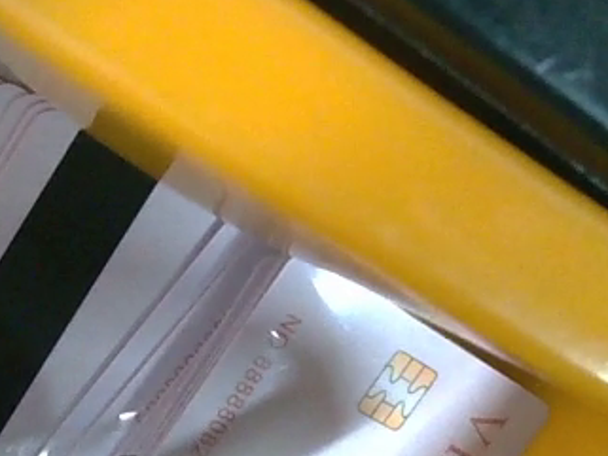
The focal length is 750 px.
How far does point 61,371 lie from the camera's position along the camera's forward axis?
0.322ft

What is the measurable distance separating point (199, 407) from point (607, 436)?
0.186 ft

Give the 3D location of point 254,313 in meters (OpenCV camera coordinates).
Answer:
(-0.007, 0.012, 0.101)

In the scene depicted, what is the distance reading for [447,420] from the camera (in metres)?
0.110

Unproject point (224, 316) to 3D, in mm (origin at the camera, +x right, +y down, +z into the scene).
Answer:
(-11, 12, 101)

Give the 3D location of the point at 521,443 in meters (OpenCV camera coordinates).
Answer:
(0.033, 0.033, 0.112)

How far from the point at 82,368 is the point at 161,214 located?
0.077 feet

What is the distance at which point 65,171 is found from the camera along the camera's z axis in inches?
3.66

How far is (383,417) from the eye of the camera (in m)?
0.108

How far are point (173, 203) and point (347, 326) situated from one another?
0.030 metres

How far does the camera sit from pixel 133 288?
98 mm

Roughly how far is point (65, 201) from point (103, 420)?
31 millimetres

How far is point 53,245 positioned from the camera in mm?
95

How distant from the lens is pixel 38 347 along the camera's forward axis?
0.097m

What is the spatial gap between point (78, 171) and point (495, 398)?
6.7cm

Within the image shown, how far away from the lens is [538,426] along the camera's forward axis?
0.368 feet

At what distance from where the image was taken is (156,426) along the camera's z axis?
0.335 ft
